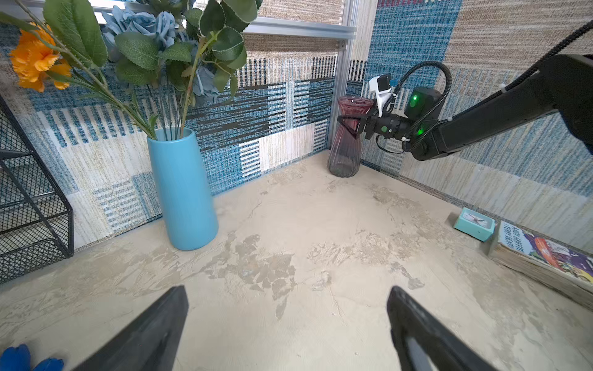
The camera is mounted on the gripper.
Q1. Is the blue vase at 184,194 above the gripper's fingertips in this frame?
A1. yes

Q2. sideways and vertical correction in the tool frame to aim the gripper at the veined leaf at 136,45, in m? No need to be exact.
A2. left: 0.18m, up: 0.11m

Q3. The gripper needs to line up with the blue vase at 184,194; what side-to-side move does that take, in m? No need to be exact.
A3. left: 0.17m

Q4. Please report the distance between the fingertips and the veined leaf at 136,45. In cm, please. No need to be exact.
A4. 33cm

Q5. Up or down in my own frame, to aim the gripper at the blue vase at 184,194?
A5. down

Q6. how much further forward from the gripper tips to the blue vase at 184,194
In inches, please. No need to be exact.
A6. 10in

